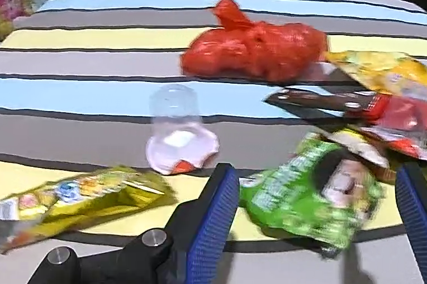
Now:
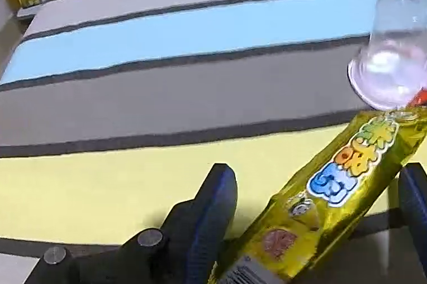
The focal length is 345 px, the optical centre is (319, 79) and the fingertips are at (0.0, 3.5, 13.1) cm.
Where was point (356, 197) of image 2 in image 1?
[77, 207]
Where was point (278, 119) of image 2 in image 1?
[88, 163]
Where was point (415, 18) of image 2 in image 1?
[176, 107]
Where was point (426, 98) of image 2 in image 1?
[187, 169]
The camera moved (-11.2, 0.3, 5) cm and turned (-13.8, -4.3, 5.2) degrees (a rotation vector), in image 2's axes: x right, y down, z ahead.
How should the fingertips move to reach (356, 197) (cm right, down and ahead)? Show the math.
In image 1: (77, 207)
Lens distortion: too large to triangulate
Estimated depth: about 10.6 cm
Right of the camera: about 1.2 cm
Down from the camera: about 3.8 cm
Offset = (right, down, depth) - fingertips = (1.2, 3.8, 10.6) - (0.0, 3.5, 13.1) = (1.2, 0.3, -2.5) cm
Would closing now pinch that exact spot? yes
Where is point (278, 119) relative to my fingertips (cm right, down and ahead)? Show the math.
In image 1: (88, 163)
Lens distortion: too large to triangulate
Estimated depth: about 15.5 cm
Right of the camera = (x - centre x) * depth / focal length = (278 - 319) * 15.5 / 345 = -1.8 cm
Down from the camera = (y - centre y) * depth / focal length = (119 - 79) * 15.5 / 345 = 1.8 cm
Offset = (right, down, depth) - fingertips = (-1.8, 1.8, 15.5) - (0.0, 3.5, 13.1) = (-1.8, -1.7, 2.4) cm
Would closing now pinch that exact spot? no
